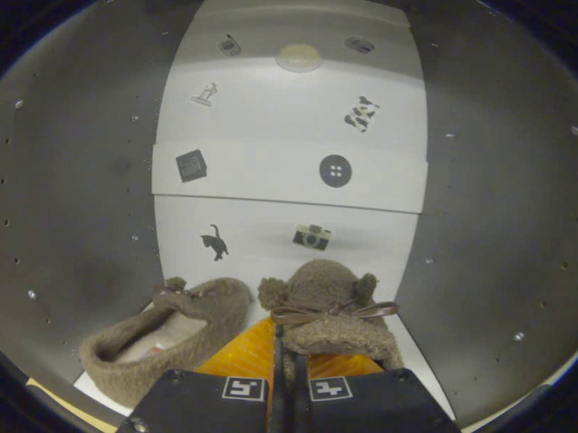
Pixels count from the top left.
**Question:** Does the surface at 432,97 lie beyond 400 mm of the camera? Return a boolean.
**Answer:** False

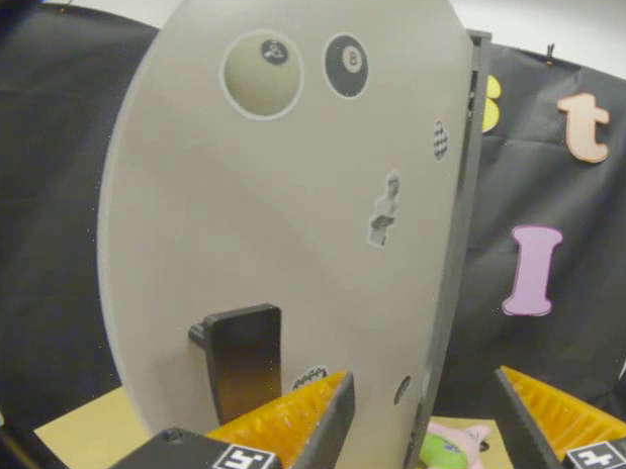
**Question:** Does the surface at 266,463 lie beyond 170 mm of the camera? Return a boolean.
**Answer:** False

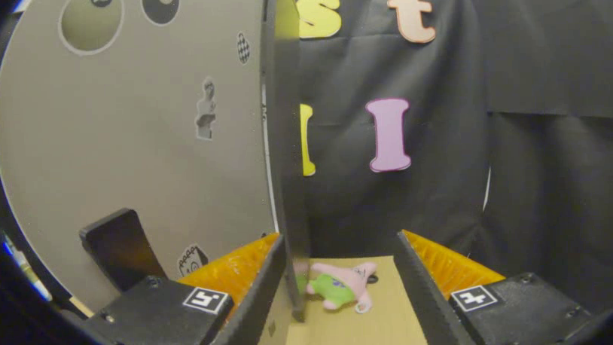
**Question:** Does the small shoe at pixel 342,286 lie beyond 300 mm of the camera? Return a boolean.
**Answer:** True

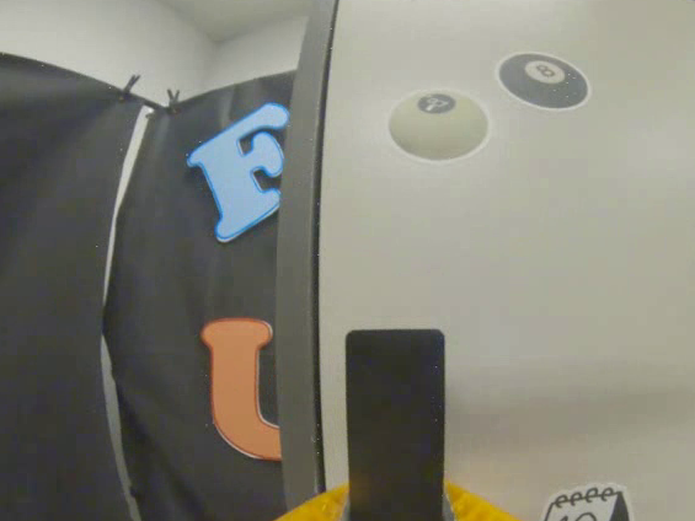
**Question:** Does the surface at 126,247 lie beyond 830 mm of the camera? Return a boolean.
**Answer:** True

